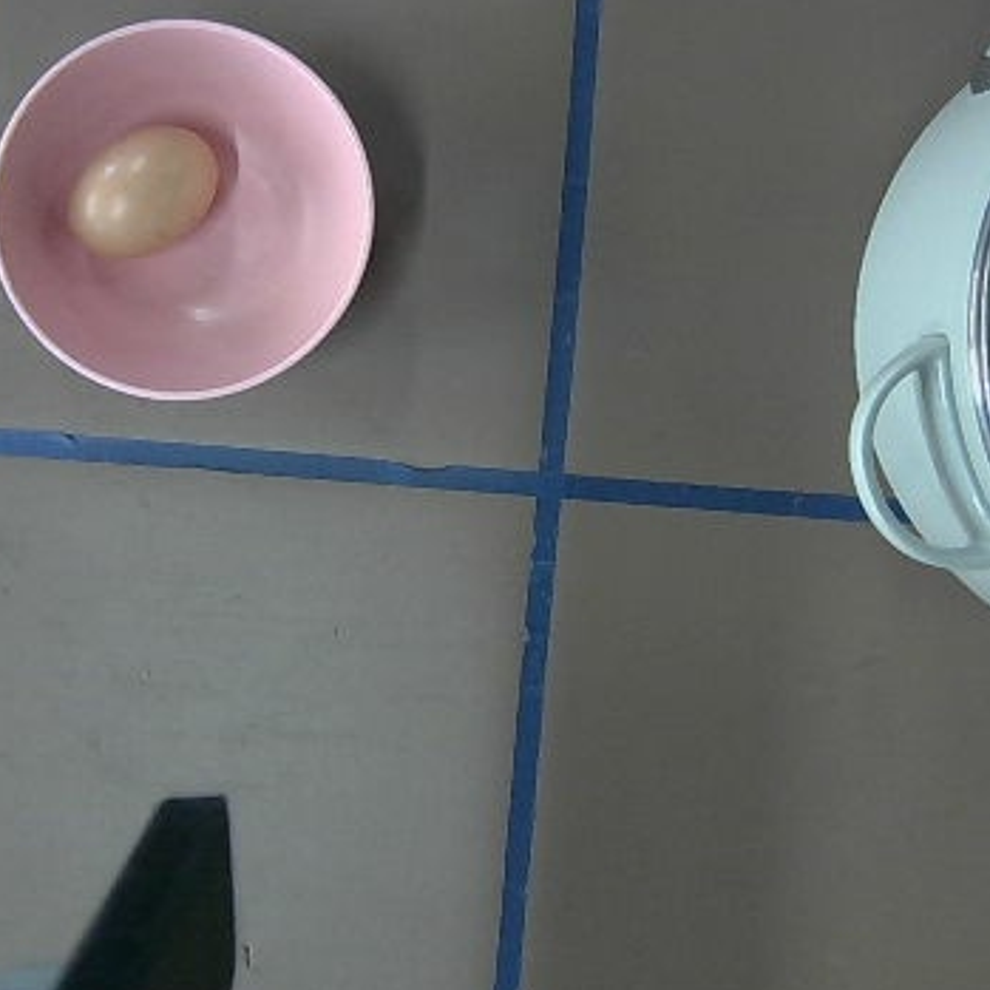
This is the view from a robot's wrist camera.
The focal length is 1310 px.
**need width of the egg
In inches, please. Roughly is fine. Use a full sentence.**
To fit around the egg, the fingers should spread 2 in.

**how far is the egg at (146, 191) from the small pink bowl at (202, 319) in real life
In inches, please. Roughly is fine. Use a full sentence.**
Taking depth into account, the small pink bowl at (202, 319) and the egg at (146, 191) are 2 in apart.

